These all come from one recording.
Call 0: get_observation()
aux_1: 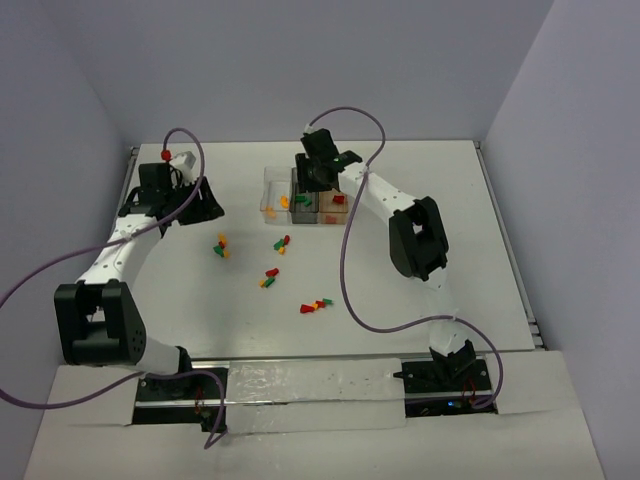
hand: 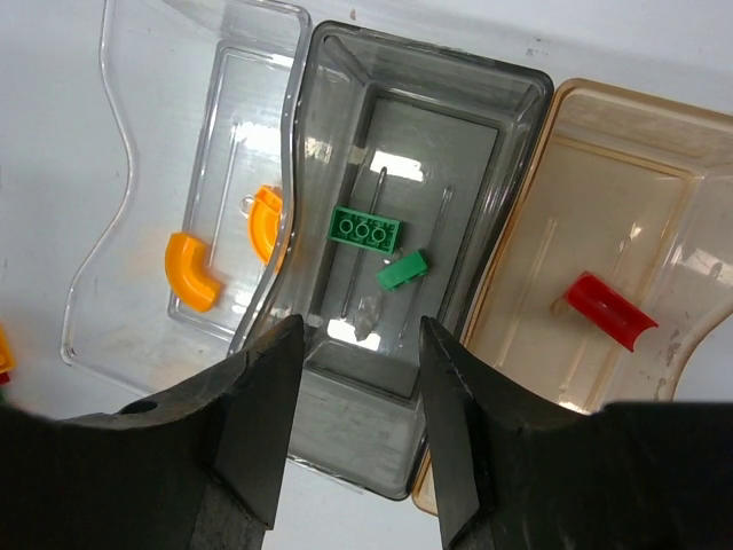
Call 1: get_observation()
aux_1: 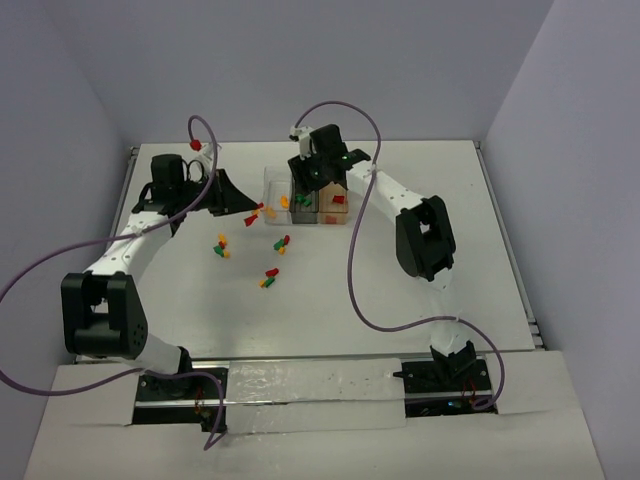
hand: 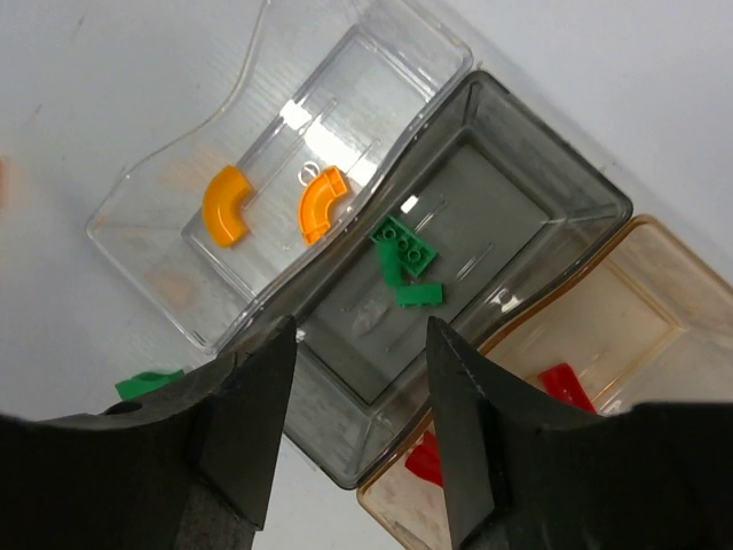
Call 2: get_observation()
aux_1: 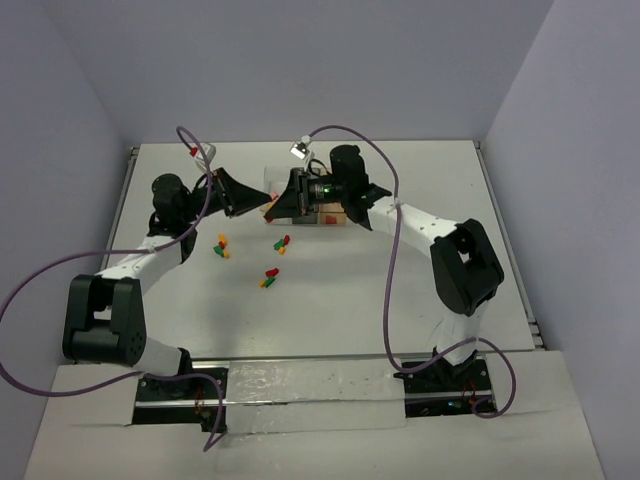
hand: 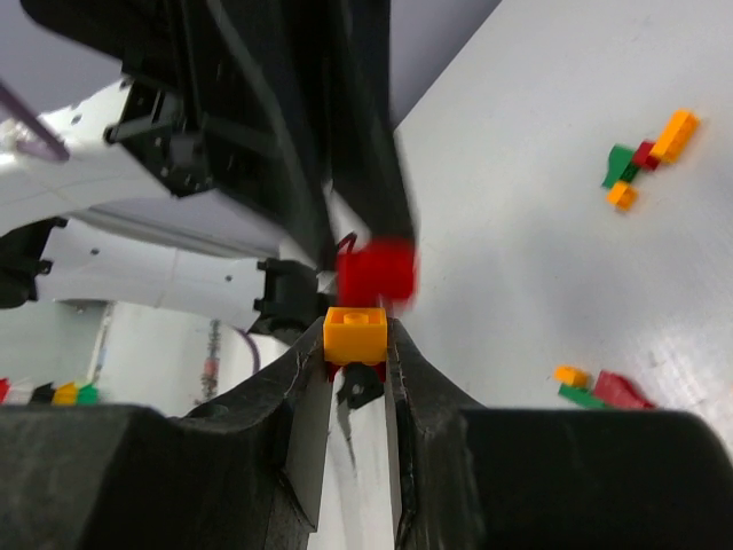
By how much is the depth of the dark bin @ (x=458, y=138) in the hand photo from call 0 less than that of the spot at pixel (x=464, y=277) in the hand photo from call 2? 24.4 cm
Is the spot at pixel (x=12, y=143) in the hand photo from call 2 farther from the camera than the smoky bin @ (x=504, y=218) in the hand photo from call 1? yes
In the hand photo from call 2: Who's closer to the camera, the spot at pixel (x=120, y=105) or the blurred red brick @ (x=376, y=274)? the blurred red brick @ (x=376, y=274)
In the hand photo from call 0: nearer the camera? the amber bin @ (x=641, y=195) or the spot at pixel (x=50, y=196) the amber bin @ (x=641, y=195)
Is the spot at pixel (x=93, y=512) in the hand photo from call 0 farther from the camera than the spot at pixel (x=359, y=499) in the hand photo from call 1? no
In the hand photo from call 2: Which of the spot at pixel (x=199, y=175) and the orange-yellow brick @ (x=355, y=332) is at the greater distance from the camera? the spot at pixel (x=199, y=175)
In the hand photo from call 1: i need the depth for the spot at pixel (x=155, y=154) 25.4 cm
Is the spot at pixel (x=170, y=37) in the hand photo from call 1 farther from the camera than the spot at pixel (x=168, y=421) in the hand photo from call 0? yes
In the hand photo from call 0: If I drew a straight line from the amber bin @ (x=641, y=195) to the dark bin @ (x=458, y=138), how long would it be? 8.3 cm
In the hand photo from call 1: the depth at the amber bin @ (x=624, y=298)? 22.5 cm
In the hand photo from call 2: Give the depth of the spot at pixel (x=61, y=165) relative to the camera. 27.9 cm
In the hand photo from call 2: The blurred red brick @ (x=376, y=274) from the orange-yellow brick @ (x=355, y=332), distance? 1.9 cm
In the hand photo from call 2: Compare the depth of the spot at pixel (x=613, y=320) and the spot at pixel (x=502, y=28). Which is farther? the spot at pixel (x=502, y=28)
